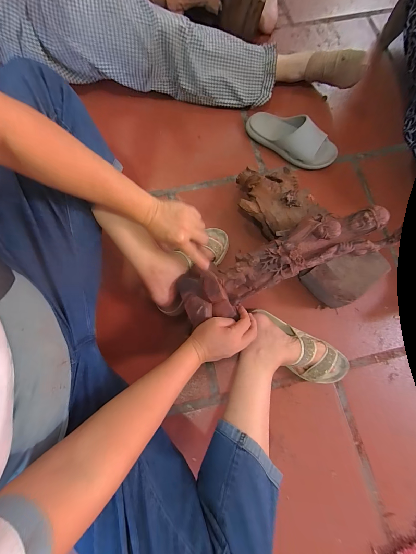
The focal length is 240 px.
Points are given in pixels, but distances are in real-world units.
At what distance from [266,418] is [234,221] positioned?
439 mm

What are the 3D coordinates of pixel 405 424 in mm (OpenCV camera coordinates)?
(416, 311, 504)

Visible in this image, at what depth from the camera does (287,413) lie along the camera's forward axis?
51.3 centimetres

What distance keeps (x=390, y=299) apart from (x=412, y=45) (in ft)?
2.182

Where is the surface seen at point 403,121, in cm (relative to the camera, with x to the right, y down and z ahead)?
(55.1, -44.0, 67.5)

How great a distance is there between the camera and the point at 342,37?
2.494 ft

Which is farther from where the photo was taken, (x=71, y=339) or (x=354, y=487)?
(x=354, y=487)

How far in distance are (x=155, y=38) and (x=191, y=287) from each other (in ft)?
1.934

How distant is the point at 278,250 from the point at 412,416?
0.468 meters

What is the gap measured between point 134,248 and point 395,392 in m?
0.628

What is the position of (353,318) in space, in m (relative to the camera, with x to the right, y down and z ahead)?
(0.338, 0.097, 0.556)

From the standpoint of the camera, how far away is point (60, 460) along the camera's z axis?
23.5cm

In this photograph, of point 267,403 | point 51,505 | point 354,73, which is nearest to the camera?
point 51,505

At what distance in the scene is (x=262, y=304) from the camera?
55.3cm

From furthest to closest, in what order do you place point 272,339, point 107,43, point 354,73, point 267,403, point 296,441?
point 354,73 > point 107,43 > point 296,441 > point 272,339 > point 267,403

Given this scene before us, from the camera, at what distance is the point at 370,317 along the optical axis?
21.88 inches

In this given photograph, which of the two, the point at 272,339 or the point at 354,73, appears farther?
the point at 354,73

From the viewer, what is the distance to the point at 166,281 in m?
0.471

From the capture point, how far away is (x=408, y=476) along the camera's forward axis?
0.477 meters

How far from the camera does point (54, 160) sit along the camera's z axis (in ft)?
0.936

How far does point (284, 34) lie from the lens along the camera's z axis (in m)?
0.769

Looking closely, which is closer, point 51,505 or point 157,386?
point 51,505

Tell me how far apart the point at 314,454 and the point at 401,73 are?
1.055 metres
